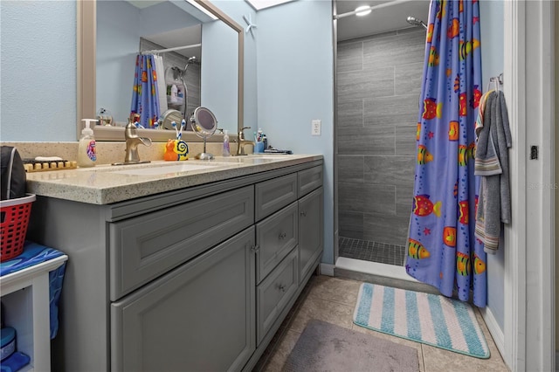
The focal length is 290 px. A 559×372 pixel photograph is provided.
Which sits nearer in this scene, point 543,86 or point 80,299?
point 80,299

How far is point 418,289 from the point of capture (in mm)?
1984

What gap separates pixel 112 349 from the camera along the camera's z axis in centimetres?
62

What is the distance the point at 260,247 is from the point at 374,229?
2.09 m

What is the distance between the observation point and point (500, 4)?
4.63ft

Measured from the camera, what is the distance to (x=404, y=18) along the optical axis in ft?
8.40

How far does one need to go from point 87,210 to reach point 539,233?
159 centimetres

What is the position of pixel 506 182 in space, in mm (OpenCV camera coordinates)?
(1010, -18, 1293)

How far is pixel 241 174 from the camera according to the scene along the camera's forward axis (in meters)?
1.05

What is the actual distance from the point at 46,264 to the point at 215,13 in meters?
1.81

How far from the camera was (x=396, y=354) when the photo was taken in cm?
139

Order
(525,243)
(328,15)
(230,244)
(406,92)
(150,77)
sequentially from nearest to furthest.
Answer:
(230,244), (525,243), (150,77), (328,15), (406,92)

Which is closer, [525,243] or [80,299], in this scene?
[80,299]

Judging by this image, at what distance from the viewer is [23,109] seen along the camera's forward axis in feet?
3.13

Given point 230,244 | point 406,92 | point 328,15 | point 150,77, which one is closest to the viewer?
point 230,244

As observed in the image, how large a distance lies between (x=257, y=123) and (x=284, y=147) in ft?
1.05

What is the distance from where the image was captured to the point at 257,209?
1183 millimetres

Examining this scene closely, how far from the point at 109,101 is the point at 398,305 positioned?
6.35 ft

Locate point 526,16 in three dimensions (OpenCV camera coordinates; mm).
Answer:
(996, -686, 1171)

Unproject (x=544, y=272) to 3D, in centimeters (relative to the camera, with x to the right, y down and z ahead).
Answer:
(108, 35, 118)

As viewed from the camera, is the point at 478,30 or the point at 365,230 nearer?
the point at 478,30

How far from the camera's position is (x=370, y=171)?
9.77ft

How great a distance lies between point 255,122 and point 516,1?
1707 mm
